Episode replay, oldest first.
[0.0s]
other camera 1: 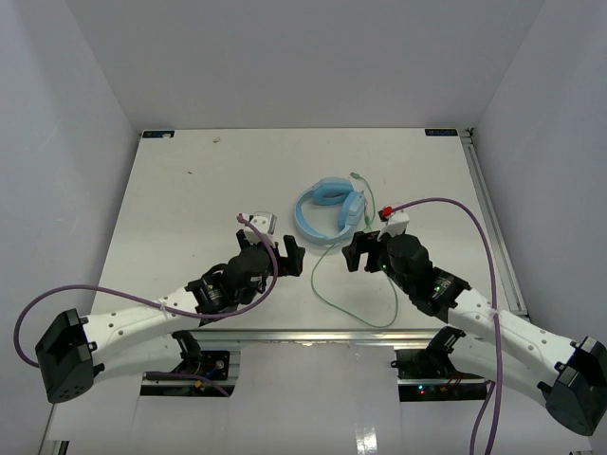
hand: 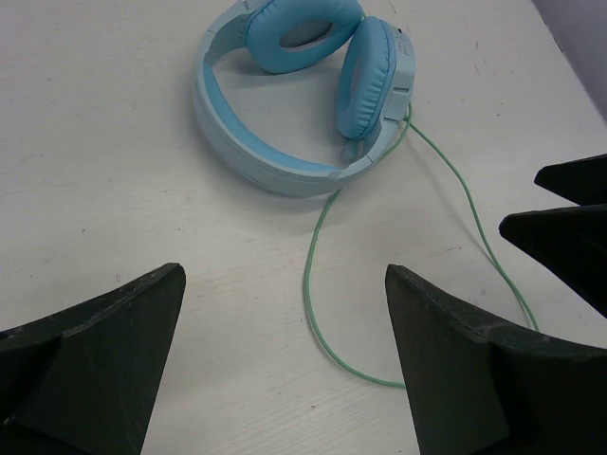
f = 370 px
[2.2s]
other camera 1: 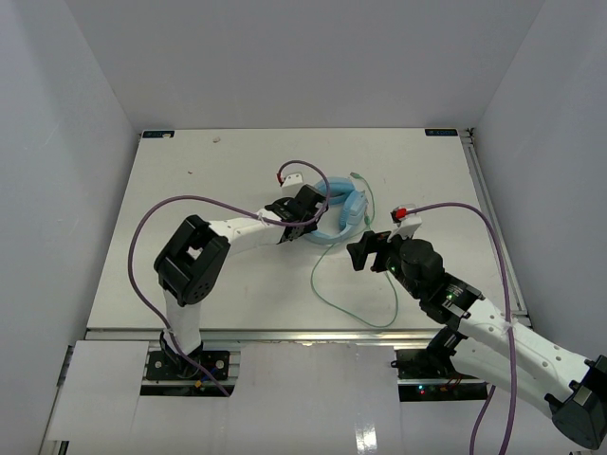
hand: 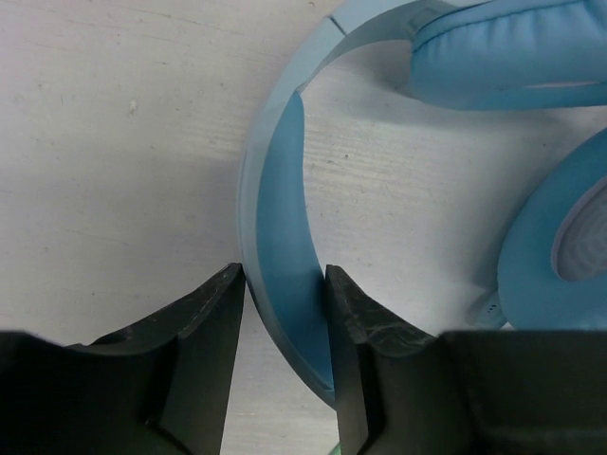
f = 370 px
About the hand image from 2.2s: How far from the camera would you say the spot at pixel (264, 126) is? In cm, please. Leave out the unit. 12.6
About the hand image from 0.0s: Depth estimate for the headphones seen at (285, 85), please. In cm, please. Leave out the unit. 37.8
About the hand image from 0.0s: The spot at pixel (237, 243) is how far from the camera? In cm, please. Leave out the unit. 30.9
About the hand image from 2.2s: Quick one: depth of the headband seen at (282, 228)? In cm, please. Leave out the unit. 13.1
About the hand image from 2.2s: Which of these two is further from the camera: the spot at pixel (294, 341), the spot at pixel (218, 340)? spot at pixel (294, 341)
